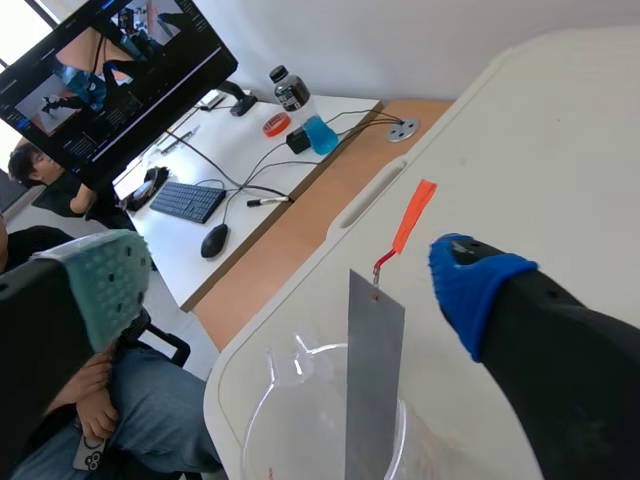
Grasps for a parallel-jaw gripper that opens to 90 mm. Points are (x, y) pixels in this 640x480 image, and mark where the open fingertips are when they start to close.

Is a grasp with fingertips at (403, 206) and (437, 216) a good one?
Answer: Yes

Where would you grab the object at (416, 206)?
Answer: [[389, 218], [420, 260]]

